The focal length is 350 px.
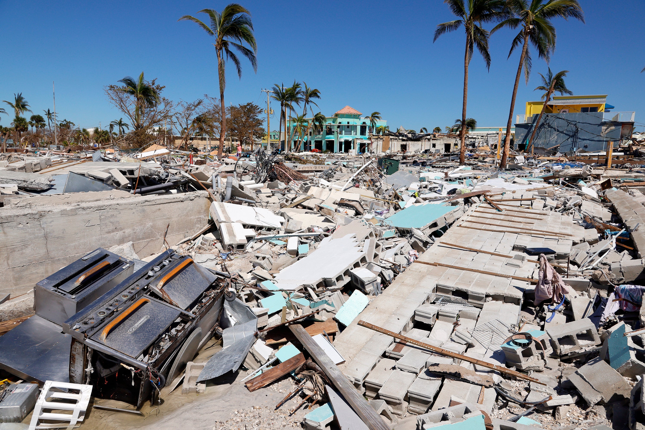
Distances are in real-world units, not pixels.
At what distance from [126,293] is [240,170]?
1017cm

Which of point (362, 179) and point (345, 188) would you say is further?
point (362, 179)

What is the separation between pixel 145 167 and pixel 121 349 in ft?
22.4

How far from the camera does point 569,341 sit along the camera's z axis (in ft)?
13.2

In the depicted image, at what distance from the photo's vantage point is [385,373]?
382cm

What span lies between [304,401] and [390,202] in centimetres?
901

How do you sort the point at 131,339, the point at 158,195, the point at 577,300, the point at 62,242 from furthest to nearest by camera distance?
1. the point at 158,195
2. the point at 62,242
3. the point at 577,300
4. the point at 131,339

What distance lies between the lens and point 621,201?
408 inches

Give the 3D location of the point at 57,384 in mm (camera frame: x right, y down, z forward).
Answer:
(-2678, 1714, 3572)

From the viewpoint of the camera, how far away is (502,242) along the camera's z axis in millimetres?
7480

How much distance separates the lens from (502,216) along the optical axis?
9.70 metres

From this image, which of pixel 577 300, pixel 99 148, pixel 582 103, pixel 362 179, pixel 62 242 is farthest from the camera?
pixel 582 103

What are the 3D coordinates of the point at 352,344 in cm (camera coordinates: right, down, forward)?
(36, 156, 426)

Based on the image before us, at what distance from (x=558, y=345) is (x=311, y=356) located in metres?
2.77

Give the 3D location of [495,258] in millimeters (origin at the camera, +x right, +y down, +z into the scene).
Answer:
(3200, 815, 6555)

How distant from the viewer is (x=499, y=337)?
14.3ft

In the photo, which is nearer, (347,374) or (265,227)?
(347,374)

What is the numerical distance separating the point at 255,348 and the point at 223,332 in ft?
2.18

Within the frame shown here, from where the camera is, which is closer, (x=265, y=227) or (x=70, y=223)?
(x=70, y=223)

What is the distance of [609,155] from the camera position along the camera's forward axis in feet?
63.3

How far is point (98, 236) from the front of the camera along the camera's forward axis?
22.7ft

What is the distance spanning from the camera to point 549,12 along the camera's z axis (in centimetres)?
1856

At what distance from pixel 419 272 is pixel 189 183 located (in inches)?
262
